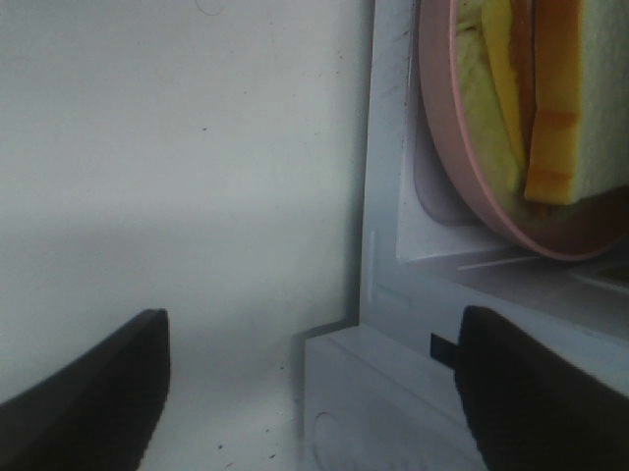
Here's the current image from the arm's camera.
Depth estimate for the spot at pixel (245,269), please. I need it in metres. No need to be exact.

I'd say 0.25m.

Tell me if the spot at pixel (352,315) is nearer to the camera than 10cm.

No.

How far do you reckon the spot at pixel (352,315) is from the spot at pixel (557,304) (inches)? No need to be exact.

Looks like 5in.

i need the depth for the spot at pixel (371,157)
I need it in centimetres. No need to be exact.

Roughly 25cm.

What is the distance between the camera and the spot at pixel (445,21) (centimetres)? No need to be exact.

20cm, roughly.

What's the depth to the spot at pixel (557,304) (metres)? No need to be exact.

Its depth is about 0.19m.

